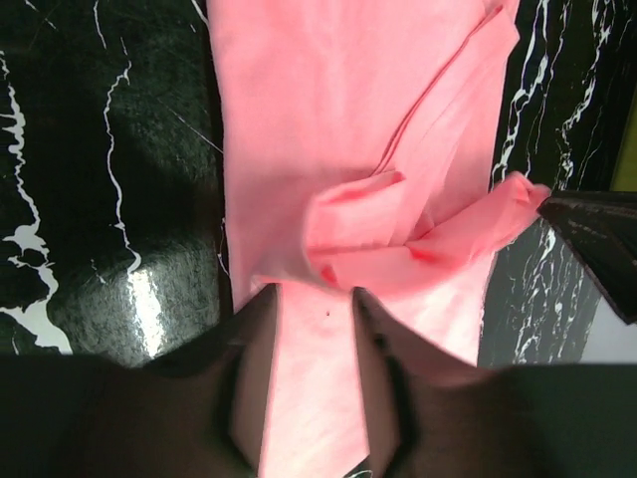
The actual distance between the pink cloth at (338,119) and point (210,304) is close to 107 mm.
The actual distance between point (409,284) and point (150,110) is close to 155 mm.
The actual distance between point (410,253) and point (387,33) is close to 117 mm.
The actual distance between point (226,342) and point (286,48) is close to 128 mm.
